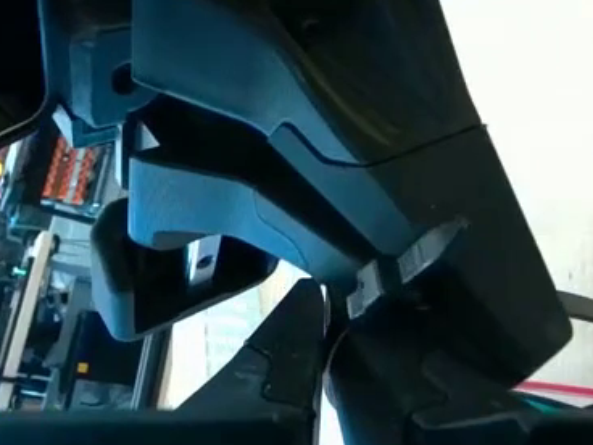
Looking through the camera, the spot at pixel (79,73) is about 10 cm away.
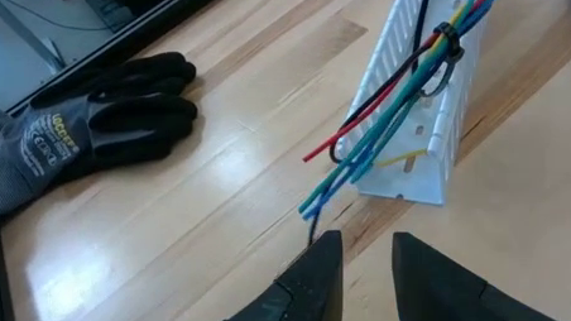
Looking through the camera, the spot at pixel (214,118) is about 34 cm away.
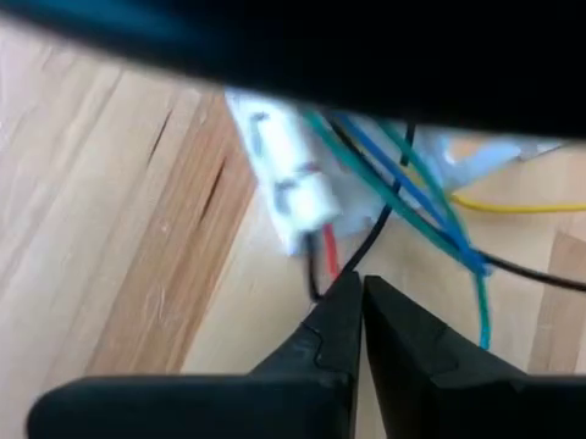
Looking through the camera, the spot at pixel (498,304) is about 11 cm away.
